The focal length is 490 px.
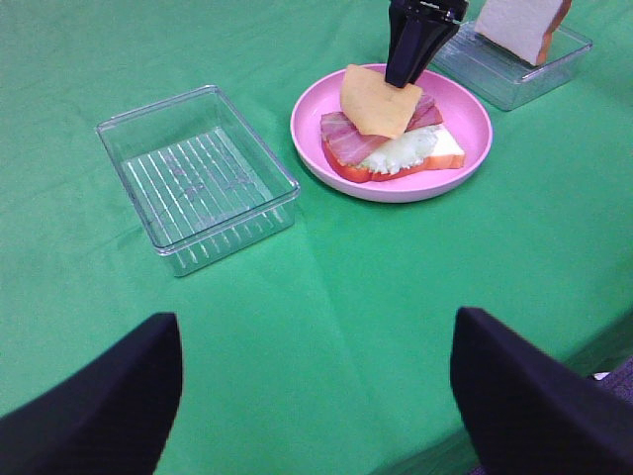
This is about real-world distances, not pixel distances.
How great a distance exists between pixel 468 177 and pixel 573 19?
38.8 centimetres

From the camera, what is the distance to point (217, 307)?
16.08 inches

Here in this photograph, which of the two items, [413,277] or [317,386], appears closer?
[317,386]

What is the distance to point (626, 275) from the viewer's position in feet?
1.397

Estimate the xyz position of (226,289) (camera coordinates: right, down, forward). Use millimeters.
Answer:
(-75, 63, 420)

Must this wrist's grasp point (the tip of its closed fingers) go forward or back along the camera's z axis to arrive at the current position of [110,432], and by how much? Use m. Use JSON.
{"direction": "back", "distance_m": 0.039}

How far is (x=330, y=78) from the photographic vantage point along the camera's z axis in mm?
569

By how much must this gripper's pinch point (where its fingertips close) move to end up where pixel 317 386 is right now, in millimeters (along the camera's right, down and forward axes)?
(3, 95, 243)

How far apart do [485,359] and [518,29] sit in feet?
2.070

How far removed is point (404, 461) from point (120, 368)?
0.296 m

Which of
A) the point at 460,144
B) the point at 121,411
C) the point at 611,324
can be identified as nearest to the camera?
the point at 121,411

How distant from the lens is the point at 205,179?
508 mm

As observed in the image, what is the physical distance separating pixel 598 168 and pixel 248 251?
371 mm

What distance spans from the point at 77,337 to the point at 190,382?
0.339ft

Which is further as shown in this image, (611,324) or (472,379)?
(611,324)

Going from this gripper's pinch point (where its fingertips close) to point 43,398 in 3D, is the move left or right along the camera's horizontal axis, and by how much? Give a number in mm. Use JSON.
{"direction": "left", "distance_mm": 44}

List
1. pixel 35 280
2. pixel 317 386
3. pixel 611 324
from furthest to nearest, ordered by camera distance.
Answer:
1. pixel 35 280
2. pixel 611 324
3. pixel 317 386

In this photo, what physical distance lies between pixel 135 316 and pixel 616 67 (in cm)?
64.2

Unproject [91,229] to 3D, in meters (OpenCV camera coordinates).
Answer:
(-0.212, 0.013, 0.467)

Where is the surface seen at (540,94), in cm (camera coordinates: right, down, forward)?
(27.1, -14.5, 59.0)

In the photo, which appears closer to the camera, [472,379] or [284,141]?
[472,379]

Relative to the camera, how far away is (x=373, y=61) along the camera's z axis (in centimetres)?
64.9

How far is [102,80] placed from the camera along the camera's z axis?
62.9 cm

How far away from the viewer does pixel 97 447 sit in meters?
0.076

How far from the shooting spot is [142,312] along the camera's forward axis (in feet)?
1.335

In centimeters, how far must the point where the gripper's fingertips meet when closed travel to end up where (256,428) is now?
25.6

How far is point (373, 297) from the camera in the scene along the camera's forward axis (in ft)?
1.355
